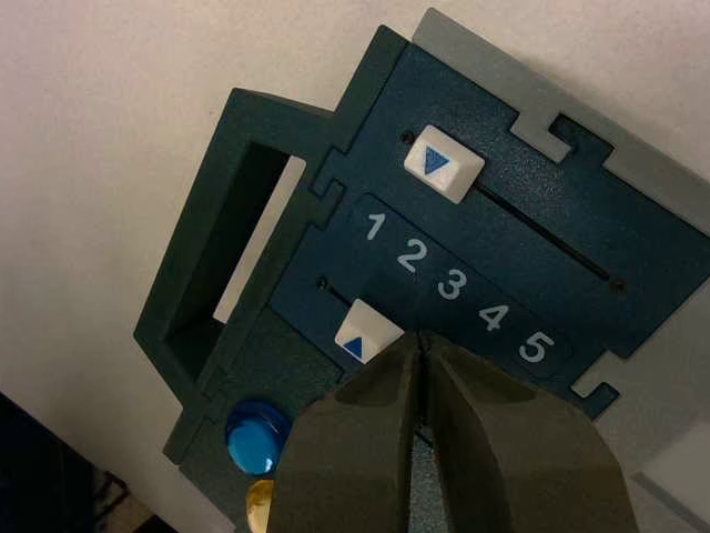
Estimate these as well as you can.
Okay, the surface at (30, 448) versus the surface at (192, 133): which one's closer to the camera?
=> In the comparison between the surface at (30, 448) and the surface at (192, 133), the closer to the camera is the surface at (192, 133).
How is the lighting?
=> Dim, with a warm tint
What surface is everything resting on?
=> It rests on a plain, pale, flat surface.
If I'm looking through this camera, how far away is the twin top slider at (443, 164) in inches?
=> The twin top slider at (443, 164) has a depth from the camera of 4.7 inches.
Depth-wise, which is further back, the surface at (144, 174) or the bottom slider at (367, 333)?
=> Of the surface at (144, 174) and the bottom slider at (367, 333), the one with the larger depth is the surface at (144, 174).
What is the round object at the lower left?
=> A blue button
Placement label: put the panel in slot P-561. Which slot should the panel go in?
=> The panel should go in slot P-561.
